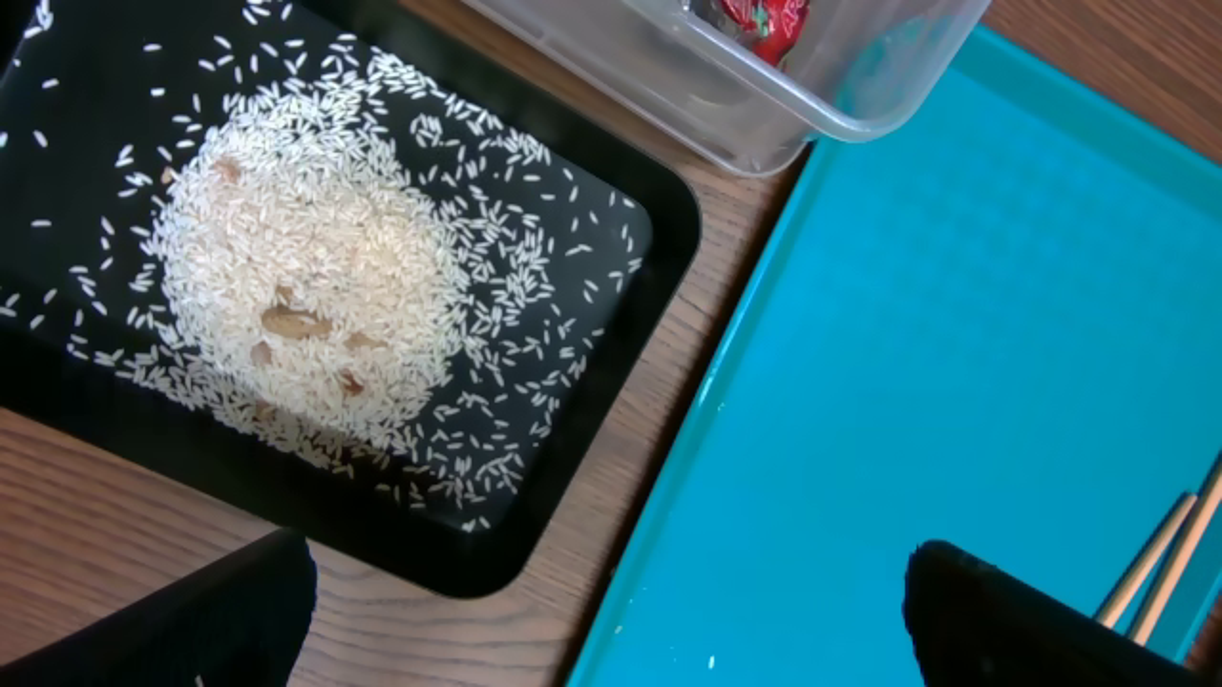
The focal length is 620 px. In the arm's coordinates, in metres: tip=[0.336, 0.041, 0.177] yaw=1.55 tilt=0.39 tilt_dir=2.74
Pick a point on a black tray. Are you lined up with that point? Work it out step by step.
Black tray: pixel (65, 392)
Where the gripper would land: (549, 382)
Gap right in the picture ≈ -0.186 m
Gap up in the picture ≈ -0.001 m
Picture right, in the arm's axes = (cos(yaw), sin(yaw)) = (cos(1.55), sin(1.55)) = (0.021, 1.000)
Picture up, in the arm's axes = (-sin(yaw), cos(yaw)) = (-1.000, 0.021)
Move = gap right · picture right + gap up · picture up = -0.186 · (0.021, 1.000) + (-0.001) · (-1.000, 0.021) = (-0.003, -0.186) m
New position = tip + move = (0.336, 0.041) + (-0.003, -0.186) = (0.333, -0.145) m
Distance to move = √((-0.003)² + (-0.186)²) = 0.186 m
Lined up (within 0.02 m)? 0.186 ≥ 0.02, so no
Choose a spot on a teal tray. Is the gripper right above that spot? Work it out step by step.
Teal tray: pixel (961, 394)
Where the gripper would land: (549, 382)
Gap right in the picture ≈ 0.200 m
Gap up in the picture ≈ -0.008 m
Picture right, in the arm's axes = (cos(yaw), sin(yaw)) = (cos(1.55), sin(1.55)) = (0.021, 1.000)
Picture up, in the arm's axes = (-sin(yaw), cos(yaw)) = (-1.000, 0.021)
Move = gap right · picture right + gap up · picture up = 0.200 · (0.021, 1.000) + (-0.008) · (-1.000, 0.021) = (0.012, 0.200) m
New position = tip + move = (0.336, 0.041) + (0.012, 0.200) = (0.348, 0.241) m
Distance to move = √(0.012² + 0.200²) = 0.200 m
Lined up (within 0.02 m)? 0.200 ≥ 0.02, so no
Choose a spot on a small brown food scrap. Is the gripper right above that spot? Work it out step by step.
Small brown food scrap: pixel (291, 323)
Where the gripper would land: (549, 382)
Gap right in the picture ≈ -0.105 m
Gap up in the picture ≈ 0.026 m
Picture right, in the arm's axes = (cos(yaw), sin(yaw)) = (cos(1.55), sin(1.55)) = (0.021, 1.000)
Picture up, in the arm's axes = (-sin(yaw), cos(yaw)) = (-1.000, 0.021)
Move = gap right · picture right + gap up · picture up = -0.105 · (0.021, 1.000) + 0.026 · (-1.000, 0.021) = (-0.028, -0.104) m
New position = tip + move = (0.336, 0.041) + (-0.028, -0.104) = (0.308, -0.063) m
Distance to move = √((-0.028)² + (-0.104)²) = 0.108 m
Lined up (within 0.02 m)? 0.108 ≥ 0.02, so no
